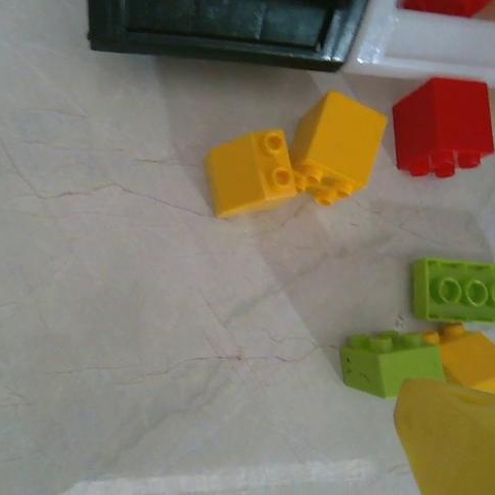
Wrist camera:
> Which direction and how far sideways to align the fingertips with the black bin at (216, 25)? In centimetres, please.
Around 1 centimetre to the right.
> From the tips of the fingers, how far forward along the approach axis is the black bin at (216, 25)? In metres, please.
Close to 0.13 metres.
